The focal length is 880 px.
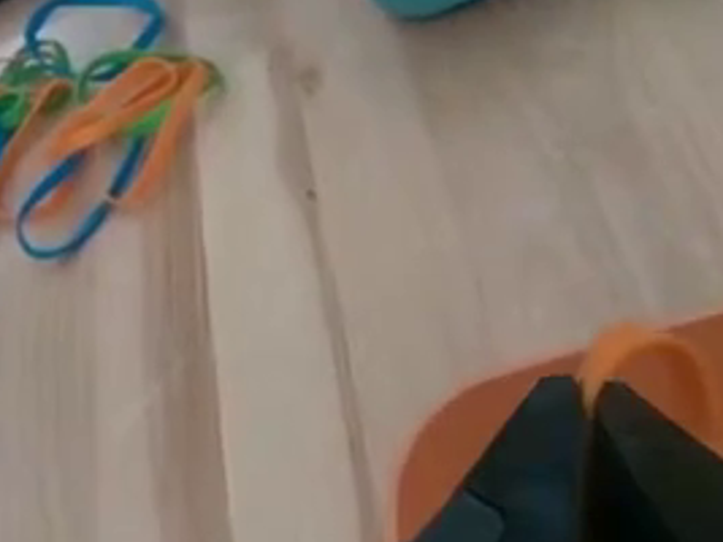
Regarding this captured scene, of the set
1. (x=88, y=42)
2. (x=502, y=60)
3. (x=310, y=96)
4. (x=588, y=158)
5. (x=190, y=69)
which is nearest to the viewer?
(x=588, y=158)

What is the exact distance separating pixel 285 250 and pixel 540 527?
10.32 inches

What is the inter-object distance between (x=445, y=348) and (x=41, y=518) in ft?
0.47

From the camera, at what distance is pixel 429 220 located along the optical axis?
30.4 centimetres

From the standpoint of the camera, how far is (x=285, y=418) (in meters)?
0.29

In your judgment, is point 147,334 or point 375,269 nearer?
point 375,269

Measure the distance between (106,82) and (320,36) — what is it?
10.1 centimetres

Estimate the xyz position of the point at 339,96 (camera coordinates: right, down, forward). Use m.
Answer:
(-0.007, -0.069, 0.355)

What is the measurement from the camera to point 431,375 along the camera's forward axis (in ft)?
0.90

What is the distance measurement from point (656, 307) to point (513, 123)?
9.3cm

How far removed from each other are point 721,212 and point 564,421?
196 mm

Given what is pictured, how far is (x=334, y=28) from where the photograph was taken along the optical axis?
0.38 meters

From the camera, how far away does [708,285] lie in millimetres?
247

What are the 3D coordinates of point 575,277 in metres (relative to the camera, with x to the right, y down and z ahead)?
(0.067, 0.002, 0.268)

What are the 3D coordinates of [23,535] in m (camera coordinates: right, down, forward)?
(-0.108, 0.086, 0.308)

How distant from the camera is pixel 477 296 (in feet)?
0.92

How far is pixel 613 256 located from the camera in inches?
10.49

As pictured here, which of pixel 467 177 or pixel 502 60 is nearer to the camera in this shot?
pixel 467 177

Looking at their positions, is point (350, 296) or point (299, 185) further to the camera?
point (299, 185)

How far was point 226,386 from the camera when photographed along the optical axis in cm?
30.4

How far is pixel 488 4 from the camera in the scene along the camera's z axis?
347 millimetres

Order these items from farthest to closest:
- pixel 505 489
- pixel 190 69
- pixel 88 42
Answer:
1. pixel 88 42
2. pixel 190 69
3. pixel 505 489
